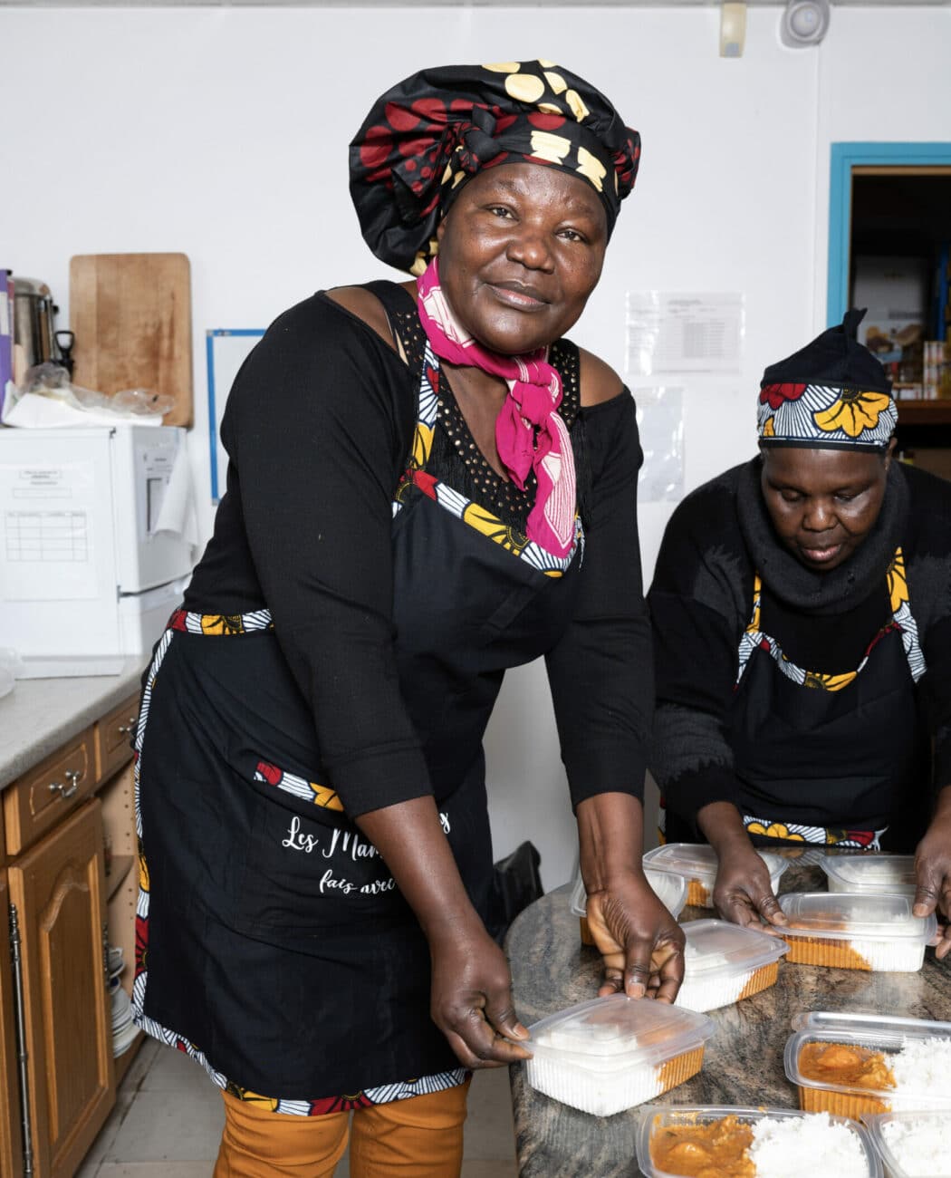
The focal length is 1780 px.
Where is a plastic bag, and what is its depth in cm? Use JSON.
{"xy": [92, 399], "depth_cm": 334.7}
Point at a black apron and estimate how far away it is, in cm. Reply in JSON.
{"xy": [287, 844], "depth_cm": 179.7}
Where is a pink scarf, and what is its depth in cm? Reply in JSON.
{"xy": [515, 416], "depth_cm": 178.8}
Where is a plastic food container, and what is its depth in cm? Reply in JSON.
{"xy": [614, 1051], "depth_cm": 156.3}
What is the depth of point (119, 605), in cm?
315.7
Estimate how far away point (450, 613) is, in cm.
172.2
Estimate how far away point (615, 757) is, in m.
1.832
